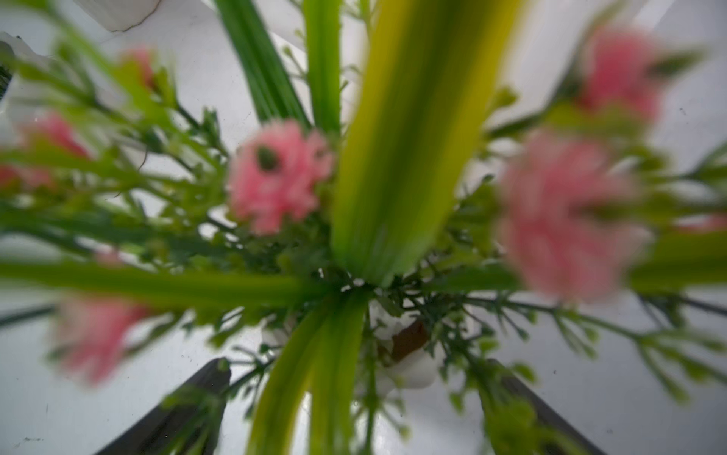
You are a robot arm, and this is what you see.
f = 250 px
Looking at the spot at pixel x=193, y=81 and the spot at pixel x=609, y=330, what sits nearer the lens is the spot at pixel x=609, y=330.
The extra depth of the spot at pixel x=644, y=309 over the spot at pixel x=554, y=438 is 7.1 centimeters.
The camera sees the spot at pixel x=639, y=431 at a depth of 12.5 centimeters.
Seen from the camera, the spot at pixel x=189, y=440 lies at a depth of 7.4 centimeters.
